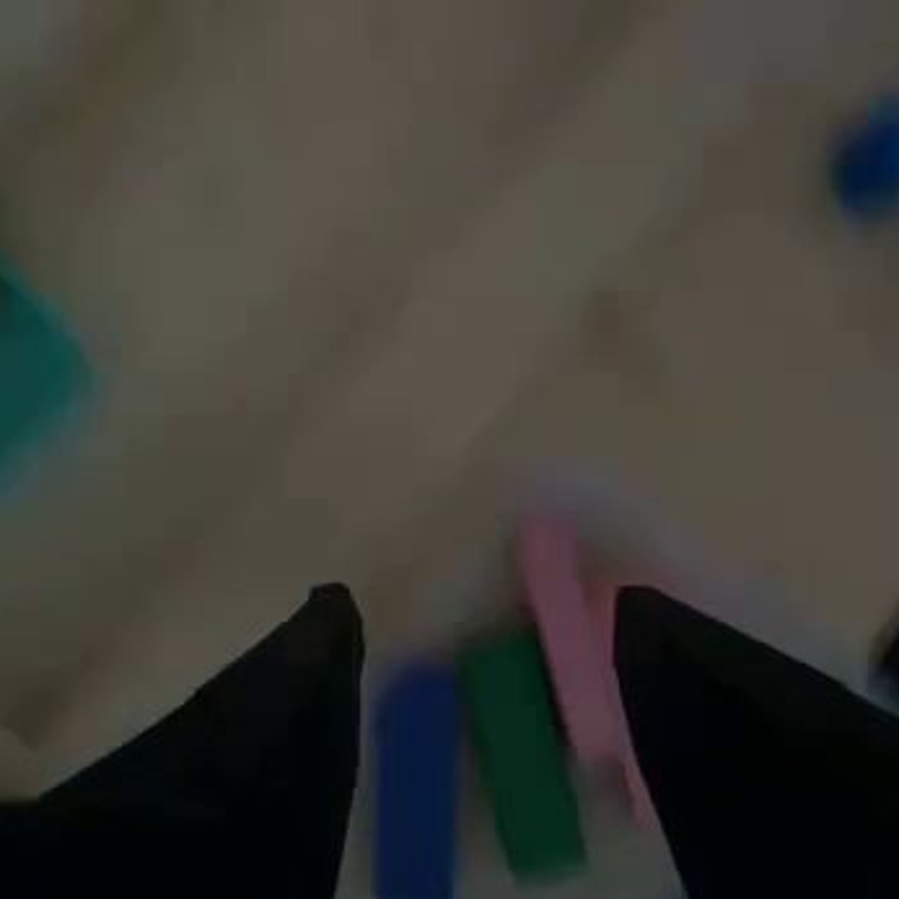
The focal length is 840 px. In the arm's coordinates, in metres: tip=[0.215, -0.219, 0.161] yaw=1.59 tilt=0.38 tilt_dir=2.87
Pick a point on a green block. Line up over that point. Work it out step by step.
Green block: pixel (501, 661)
Spot straight below the gripper: (394, 538)
Offset right in the picture ≈ 0.032 m
Offset up in the picture ≈ -0.038 m
Picture right, in the arm's axes = (cos(yaw), sin(yaw)) = (cos(1.59), sin(1.59)) = (-0.019, 1.000)
Picture up, in the arm's axes = (-sin(yaw), cos(yaw)) = (-1.000, -0.019)
Move = offset right · picture right + offset up · picture up = 0.032 · (-0.019, 1.000) + (-0.038) · (-1.000, -0.019) = (0.037, 0.033) m
New position = tip + move = (0.215, -0.219) + (0.037, 0.033) = (0.252, -0.186) m
Distance to move = √(0.037² + 0.033²) = 0.050 m
Lined up already (within 0.02 m)? 0.050 ≥ 0.02, so no
